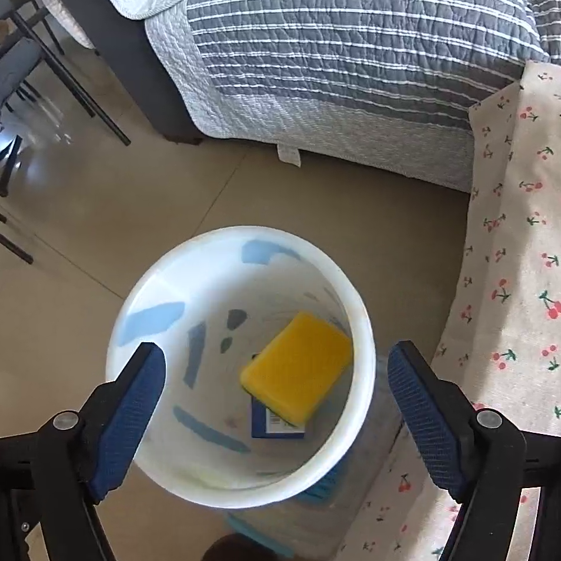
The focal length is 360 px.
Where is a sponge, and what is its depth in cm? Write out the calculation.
Position in the image: (293, 373)
Edges: (269, 343), (330, 388)
Size in the image = √((330 - 269)² + (388 - 343)²) = 76 px
Real size ≈ 6.7 cm
Depth = focal length × real size / size in the image = 360 × 6.7 / 76 = 31.7 cm
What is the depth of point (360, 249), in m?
0.550
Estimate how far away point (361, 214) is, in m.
0.577
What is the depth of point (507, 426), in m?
0.063
